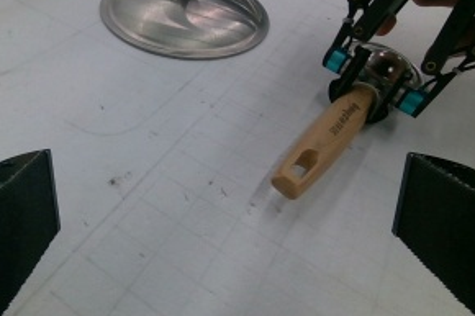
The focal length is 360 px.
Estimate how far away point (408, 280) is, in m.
0.17
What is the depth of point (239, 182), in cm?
20.0
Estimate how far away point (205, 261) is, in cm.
16.7
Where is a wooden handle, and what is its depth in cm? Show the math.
Pixel: (333, 130)
Opposite edges: (310, 126), (339, 153)
Size in pixels = sqrt((339 - 310)^2 + (153 - 126)^2) = 40 px
Actual size: about 2.2 cm
Depth = focal length * actual size / size in pixels = 360 * 2.2 / 40 = 19.8 cm
